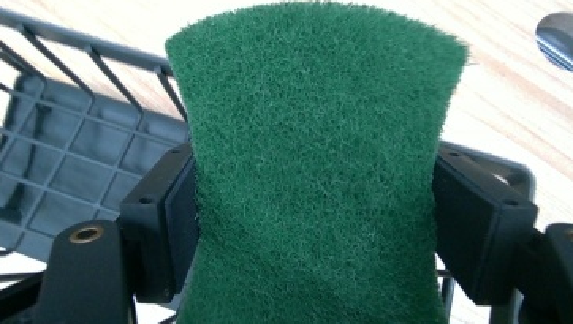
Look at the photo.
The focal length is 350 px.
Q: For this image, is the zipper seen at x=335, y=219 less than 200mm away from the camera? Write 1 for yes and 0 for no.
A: zipper not found
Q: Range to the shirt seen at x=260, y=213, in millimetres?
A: not visible
